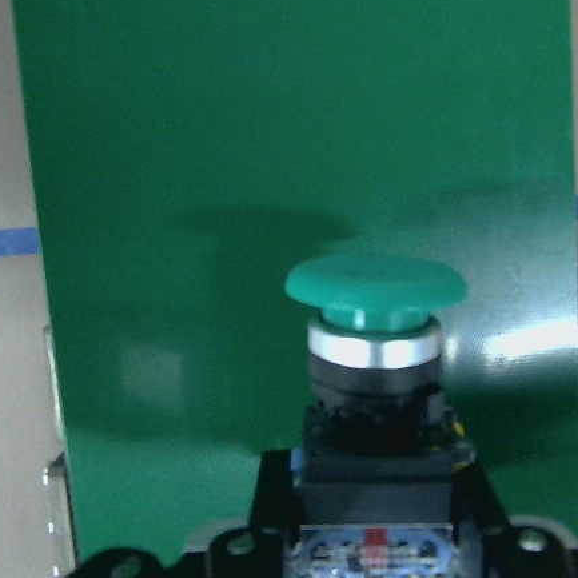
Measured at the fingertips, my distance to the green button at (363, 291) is 5.9 cm.
